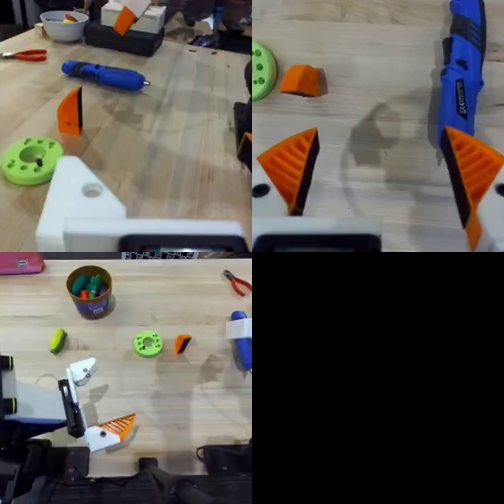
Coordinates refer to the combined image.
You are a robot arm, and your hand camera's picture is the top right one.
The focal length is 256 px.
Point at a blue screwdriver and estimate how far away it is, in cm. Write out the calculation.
Pixel: (462, 77)
Edge pixels: (442, 69), (482, 72)
Apparent span = sqrt((482 - 442)^2 + (72 - 69)^2) = 40 px
Real span: about 4.9 cm
Depth = focal length * real span / apparent span = 256 * 4.9 / 40 = 31.4 cm
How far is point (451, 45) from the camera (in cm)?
32.8
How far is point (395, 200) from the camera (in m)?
0.37
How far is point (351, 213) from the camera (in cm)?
37.5
